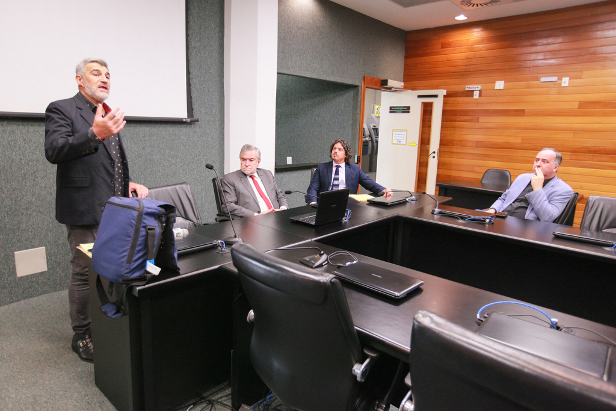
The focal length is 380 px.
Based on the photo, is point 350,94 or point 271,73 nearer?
point 271,73

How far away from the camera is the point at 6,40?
2.41 metres

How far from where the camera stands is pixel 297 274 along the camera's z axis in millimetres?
1008

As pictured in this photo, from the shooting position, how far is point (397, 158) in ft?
20.1

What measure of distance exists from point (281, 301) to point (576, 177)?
201 inches

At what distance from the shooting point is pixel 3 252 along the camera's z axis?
101 inches

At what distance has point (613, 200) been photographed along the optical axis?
2562 mm

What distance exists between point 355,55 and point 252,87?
2163mm

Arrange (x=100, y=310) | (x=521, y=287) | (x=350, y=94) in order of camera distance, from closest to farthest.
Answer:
(x=100, y=310) → (x=521, y=287) → (x=350, y=94)

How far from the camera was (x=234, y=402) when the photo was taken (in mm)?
1679

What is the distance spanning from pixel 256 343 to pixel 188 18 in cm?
307

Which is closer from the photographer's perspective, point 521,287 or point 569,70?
point 521,287

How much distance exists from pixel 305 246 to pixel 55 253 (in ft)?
6.78

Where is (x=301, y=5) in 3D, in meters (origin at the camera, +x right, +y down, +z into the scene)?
(-0.07, -2.28, 4.37)

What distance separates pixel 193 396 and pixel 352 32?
4.76m

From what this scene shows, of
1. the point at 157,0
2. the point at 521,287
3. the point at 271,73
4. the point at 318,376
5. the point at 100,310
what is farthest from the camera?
the point at 271,73

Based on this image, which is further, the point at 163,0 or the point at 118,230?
the point at 163,0

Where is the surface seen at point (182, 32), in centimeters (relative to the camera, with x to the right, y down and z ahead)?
(-109, -151, 333)

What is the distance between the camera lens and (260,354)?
1.29 meters

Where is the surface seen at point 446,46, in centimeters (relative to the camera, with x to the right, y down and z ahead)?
(205, -235, 567)

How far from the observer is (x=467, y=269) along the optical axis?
2.62m

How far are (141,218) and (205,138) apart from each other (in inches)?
96.6

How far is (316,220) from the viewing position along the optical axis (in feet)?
7.38
